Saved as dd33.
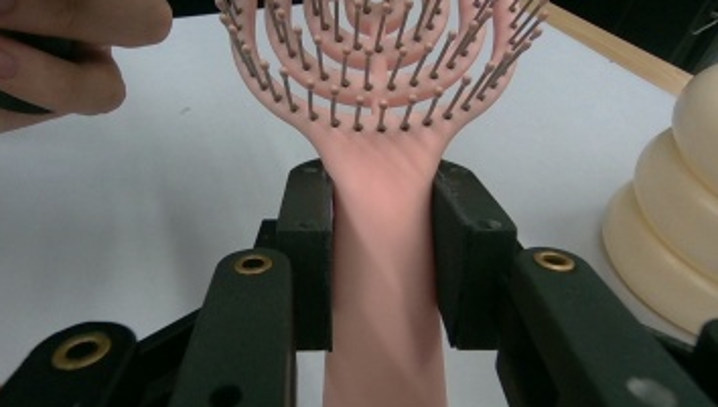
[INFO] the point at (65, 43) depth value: 139 mm.
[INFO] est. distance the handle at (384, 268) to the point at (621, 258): 171 mm.
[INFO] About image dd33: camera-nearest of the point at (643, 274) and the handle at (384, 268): The handle at (384, 268).
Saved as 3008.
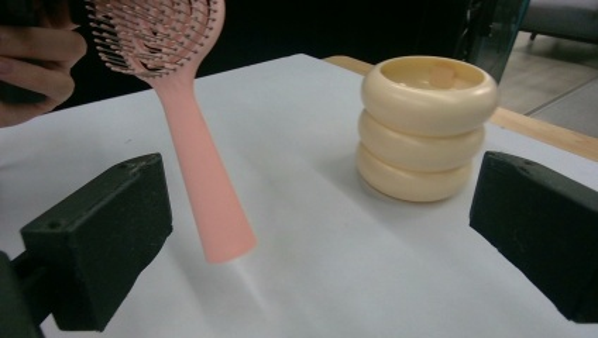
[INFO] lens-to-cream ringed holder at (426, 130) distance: 218 mm.
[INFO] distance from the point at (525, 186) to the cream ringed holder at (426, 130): 152 mm.
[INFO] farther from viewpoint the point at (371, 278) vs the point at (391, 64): The point at (391, 64).
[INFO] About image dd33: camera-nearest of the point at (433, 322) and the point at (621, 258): The point at (433, 322).
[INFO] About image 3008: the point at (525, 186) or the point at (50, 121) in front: The point at (525, 186).
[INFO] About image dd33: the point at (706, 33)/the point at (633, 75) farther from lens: The point at (706, 33).
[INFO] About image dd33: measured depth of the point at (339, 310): 94 mm.
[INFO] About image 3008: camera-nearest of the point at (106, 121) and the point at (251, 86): The point at (106, 121).
